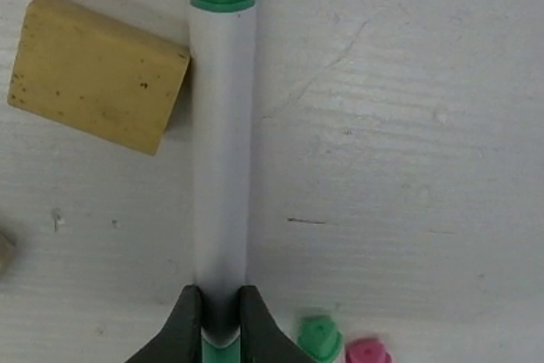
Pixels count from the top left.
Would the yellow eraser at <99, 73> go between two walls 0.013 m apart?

No.

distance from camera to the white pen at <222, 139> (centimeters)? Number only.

11.9

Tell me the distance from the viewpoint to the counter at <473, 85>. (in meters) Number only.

0.122

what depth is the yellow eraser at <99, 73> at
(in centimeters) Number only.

10.8

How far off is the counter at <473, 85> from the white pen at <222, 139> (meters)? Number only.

0.057

